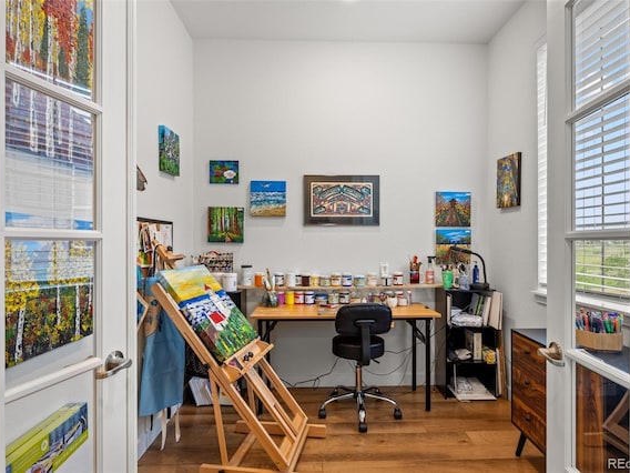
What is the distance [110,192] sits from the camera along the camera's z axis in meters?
1.08

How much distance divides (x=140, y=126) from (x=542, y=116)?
9.23 feet

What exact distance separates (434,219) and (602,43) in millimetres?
2472

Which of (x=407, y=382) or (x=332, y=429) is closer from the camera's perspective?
(x=332, y=429)

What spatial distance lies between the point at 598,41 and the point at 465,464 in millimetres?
2215

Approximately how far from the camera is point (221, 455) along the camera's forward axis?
2122 millimetres

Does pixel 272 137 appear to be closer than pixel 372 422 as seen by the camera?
No

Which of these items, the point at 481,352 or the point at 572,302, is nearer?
the point at 572,302

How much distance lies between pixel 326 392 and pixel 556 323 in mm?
2448

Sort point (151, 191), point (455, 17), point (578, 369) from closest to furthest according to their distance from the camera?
1. point (578, 369)
2. point (151, 191)
3. point (455, 17)

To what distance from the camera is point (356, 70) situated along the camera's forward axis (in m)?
3.34

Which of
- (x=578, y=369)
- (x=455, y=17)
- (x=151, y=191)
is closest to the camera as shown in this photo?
(x=578, y=369)

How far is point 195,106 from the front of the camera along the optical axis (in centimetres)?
333

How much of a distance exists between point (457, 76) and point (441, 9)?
67 centimetres

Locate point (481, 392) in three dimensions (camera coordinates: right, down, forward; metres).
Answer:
(1.42, 1.33, 3.00)

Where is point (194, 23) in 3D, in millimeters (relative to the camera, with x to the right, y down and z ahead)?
(-1030, -1824, 3103)

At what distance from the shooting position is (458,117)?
3.35 meters

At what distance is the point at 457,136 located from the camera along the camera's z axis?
3351 millimetres

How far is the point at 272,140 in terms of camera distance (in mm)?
3347

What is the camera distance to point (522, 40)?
9.17 feet

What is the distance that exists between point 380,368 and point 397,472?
129cm

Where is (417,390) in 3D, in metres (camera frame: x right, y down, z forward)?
(0.93, 1.39, 3.21)

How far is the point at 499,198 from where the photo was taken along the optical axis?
3.09 meters
